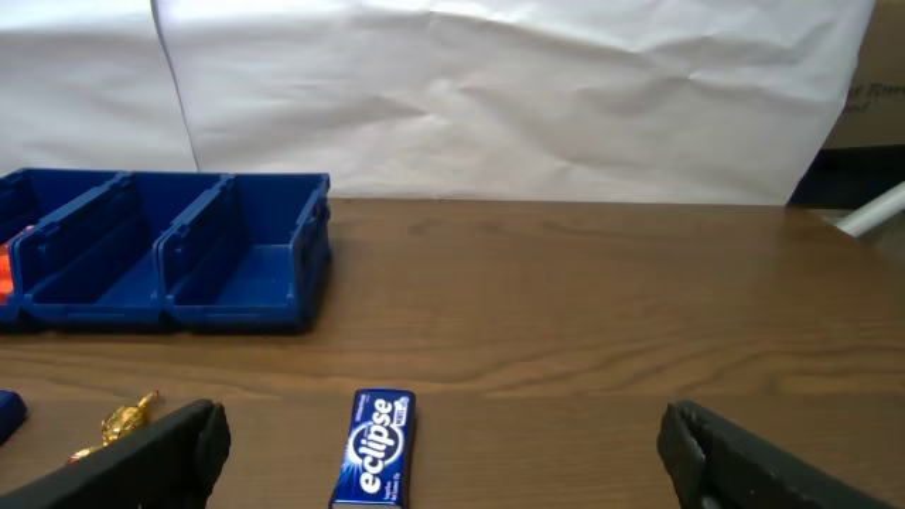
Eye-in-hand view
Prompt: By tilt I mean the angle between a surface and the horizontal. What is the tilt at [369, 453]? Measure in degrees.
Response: 2

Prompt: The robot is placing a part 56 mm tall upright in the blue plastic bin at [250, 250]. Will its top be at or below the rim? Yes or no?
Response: Yes

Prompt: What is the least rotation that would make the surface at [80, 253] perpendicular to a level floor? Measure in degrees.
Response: 1

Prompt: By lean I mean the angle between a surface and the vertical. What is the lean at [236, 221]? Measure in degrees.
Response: 2

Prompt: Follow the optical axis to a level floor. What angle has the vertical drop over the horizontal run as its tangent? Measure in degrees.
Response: 30

